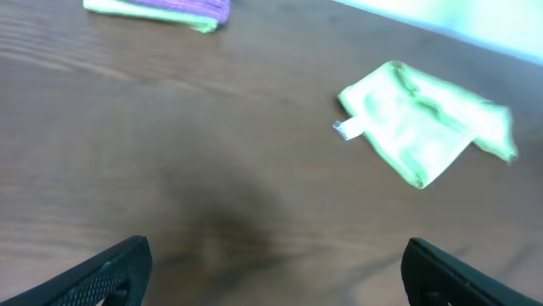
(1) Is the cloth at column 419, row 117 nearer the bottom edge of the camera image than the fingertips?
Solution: no
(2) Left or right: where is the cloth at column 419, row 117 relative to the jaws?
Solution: right
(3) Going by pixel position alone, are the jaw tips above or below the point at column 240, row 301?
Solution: above
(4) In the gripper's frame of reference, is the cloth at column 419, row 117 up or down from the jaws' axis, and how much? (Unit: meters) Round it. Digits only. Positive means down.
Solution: 0.06
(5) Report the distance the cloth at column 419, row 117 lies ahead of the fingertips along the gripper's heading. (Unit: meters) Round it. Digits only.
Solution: 0.32
